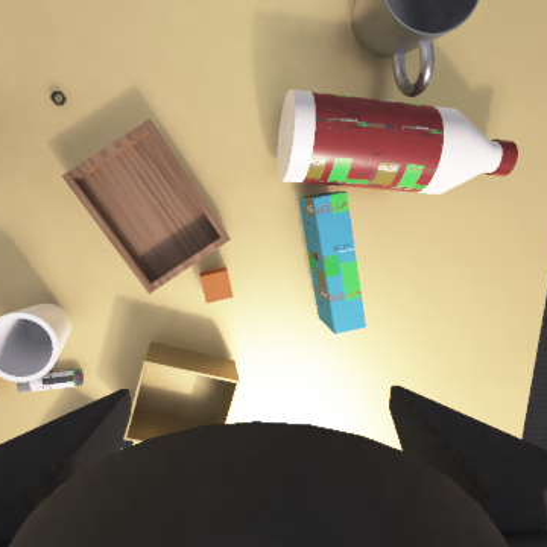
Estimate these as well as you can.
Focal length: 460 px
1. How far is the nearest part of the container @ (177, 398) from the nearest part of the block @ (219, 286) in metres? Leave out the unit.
0.050
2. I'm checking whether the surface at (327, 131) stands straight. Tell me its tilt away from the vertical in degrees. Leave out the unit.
87
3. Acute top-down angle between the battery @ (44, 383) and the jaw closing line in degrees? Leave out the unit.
3
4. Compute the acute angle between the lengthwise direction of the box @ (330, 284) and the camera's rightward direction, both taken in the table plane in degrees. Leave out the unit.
80
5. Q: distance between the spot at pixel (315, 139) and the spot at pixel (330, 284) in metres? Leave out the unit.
0.113
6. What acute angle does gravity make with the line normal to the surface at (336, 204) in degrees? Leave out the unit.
0
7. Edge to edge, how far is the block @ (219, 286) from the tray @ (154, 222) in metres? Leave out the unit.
0.011
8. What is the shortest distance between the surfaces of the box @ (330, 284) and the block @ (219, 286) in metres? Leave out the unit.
0.074
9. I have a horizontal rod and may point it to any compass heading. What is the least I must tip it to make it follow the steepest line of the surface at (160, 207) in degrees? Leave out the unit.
0
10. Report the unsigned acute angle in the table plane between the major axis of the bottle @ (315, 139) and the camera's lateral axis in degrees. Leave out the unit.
4
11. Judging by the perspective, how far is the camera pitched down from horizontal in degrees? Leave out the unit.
77
